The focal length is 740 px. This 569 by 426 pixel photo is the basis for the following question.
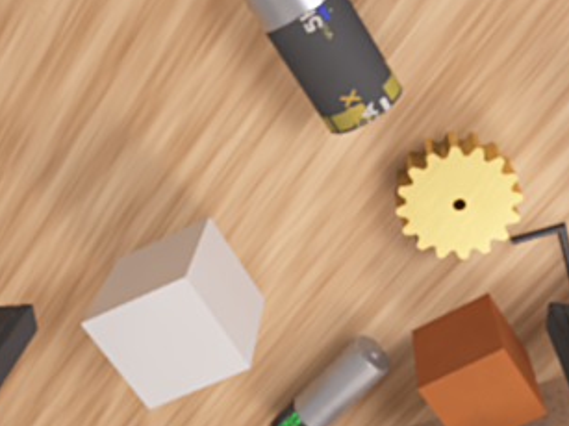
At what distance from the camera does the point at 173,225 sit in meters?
0.336

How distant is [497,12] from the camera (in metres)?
0.277

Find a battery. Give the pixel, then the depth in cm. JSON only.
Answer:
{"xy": [325, 43], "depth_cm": 25.7}

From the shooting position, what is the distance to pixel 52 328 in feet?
1.210

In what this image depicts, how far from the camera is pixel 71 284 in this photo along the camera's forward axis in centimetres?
35.6

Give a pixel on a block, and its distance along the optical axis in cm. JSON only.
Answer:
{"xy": [177, 313], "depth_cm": 29.8}

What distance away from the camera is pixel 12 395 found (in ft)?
1.283

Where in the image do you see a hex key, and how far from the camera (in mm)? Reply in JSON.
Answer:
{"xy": [566, 252], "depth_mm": 319}

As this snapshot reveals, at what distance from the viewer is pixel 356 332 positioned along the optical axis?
13.95 inches

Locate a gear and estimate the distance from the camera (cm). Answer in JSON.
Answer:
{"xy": [456, 195], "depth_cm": 29.6}
